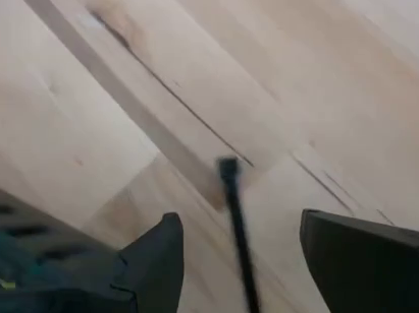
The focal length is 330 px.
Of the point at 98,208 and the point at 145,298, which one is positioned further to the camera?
the point at 98,208

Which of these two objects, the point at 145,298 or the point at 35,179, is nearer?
the point at 145,298

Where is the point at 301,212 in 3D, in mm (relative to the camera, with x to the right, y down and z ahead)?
(33, 20, 117)

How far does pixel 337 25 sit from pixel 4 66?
0.133 m

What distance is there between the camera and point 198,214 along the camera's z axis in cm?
12.0

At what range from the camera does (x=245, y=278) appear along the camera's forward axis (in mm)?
115

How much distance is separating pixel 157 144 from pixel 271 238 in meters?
0.054

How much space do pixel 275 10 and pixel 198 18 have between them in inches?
1.18

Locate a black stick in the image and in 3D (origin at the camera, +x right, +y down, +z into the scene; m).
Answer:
(238, 236), at (0.011, 0.029, 0.118)

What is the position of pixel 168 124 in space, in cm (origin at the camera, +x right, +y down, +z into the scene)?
(-1.5, -1.2, 12.5)

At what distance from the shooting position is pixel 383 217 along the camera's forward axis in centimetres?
11.4

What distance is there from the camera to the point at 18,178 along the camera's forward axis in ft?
0.419

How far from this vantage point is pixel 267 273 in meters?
0.115

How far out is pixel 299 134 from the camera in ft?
0.396

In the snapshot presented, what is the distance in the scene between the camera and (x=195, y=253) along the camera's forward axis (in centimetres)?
11.8

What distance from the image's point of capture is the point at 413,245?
0.061 metres
